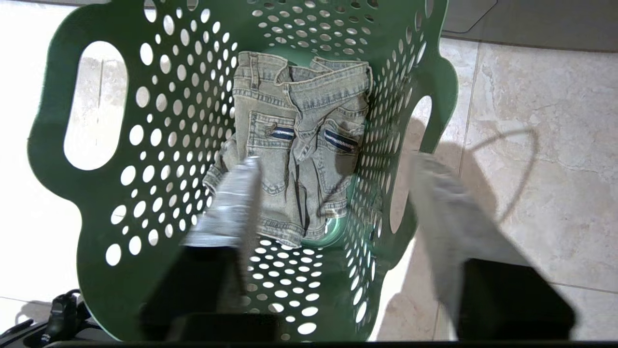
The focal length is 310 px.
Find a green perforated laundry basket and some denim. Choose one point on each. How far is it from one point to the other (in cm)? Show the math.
Green perforated laundry basket: pixel (316, 283), depth ≈ 40.6 cm
Denim: pixel (299, 104), depth ≈ 44.7 cm
Offset in the image plane ≈ 24.3 cm
Depth offset = 44.7 - 40.6 = 4.1 cm
Total distance = √(offset in the image plane² + depth offset²) = √(24.3² + 4.1²) = 24.6 cm
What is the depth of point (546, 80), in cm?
51.6
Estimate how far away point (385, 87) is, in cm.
41.4
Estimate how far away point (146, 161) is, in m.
0.331
